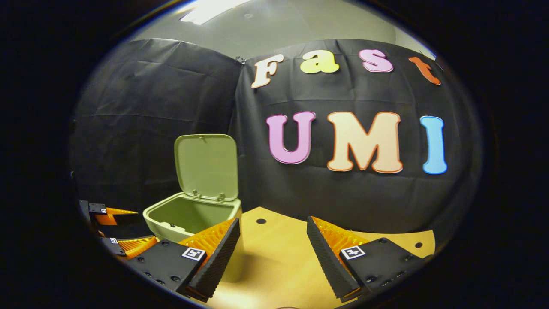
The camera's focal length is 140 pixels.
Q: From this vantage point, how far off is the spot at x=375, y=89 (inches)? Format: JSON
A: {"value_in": 17.0}
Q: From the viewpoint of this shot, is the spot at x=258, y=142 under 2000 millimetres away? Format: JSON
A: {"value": true}
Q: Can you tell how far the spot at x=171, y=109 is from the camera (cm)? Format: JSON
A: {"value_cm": 71.6}
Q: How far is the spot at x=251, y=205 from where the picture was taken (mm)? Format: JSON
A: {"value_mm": 954}
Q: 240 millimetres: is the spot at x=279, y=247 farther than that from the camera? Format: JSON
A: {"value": true}
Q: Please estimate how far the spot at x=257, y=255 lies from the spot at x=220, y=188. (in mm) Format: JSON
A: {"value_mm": 340}
